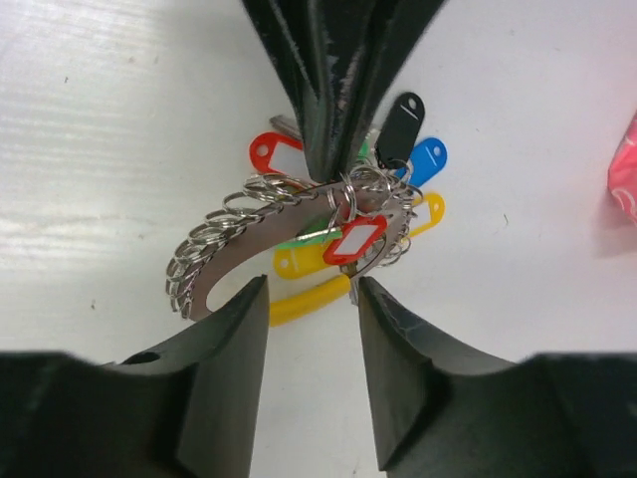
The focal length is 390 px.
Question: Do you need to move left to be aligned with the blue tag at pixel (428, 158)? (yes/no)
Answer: no

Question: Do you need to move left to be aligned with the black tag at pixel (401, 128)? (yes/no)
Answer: no

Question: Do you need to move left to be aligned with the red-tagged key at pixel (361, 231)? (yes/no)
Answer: no

